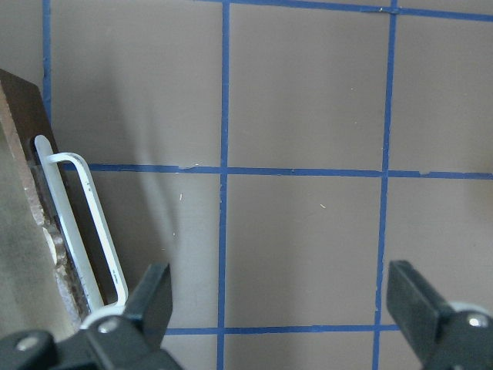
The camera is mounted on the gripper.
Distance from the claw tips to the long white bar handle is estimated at 28 cm.
